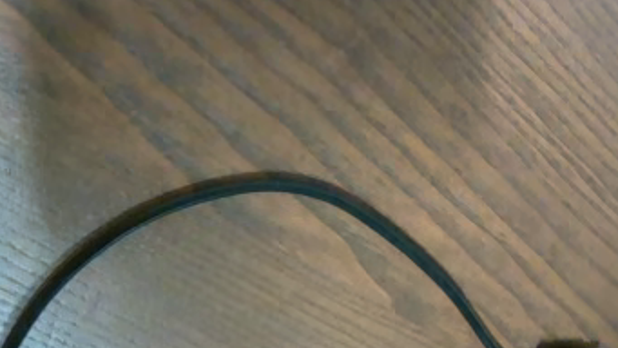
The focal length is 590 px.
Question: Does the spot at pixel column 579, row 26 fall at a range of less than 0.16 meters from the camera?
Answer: no

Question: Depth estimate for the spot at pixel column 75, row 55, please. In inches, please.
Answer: 6.9 inches

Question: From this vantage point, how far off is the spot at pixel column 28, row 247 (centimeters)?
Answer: 17.5 centimeters

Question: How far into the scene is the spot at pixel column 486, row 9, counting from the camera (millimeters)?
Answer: 230 millimeters

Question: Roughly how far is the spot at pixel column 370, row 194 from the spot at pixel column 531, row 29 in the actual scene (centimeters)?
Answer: 9.4 centimeters

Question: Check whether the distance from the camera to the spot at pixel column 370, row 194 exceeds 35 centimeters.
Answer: no

